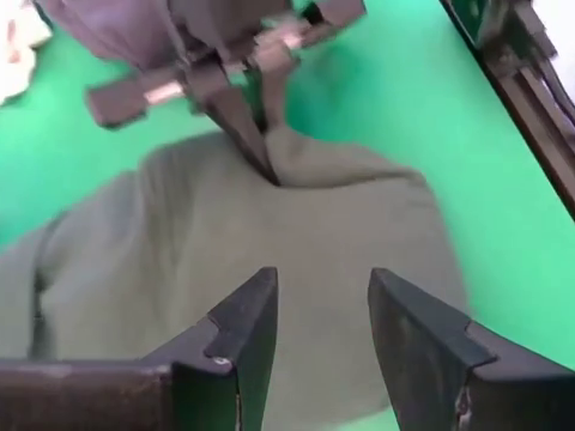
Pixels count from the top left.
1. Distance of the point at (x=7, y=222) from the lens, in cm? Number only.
39.2
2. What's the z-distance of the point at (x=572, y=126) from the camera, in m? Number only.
0.226
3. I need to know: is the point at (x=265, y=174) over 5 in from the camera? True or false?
true
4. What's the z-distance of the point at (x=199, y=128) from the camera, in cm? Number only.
33.1
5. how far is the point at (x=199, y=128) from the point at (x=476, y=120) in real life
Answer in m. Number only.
0.212
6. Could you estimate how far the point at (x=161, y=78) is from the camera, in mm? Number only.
231
